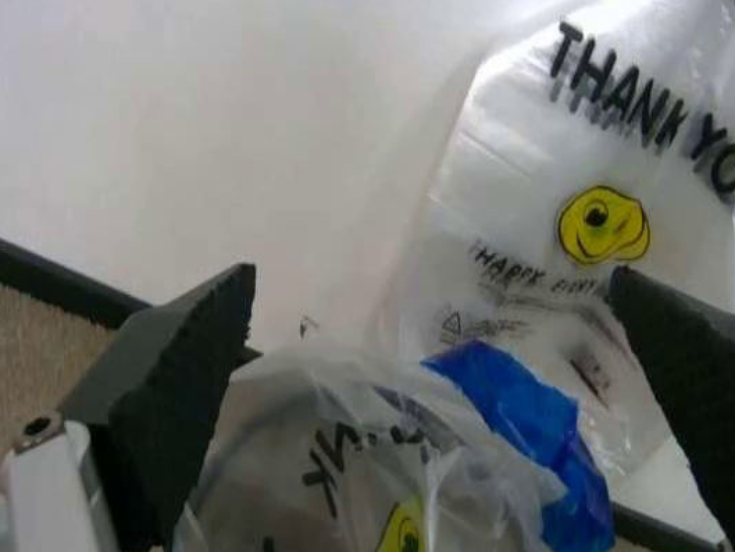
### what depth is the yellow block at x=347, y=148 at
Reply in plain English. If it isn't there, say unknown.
unknown

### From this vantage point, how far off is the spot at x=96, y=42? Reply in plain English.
About 38.8 centimetres from the camera.

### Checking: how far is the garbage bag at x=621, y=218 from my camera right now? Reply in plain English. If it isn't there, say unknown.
Approximately 37.6 centimetres.

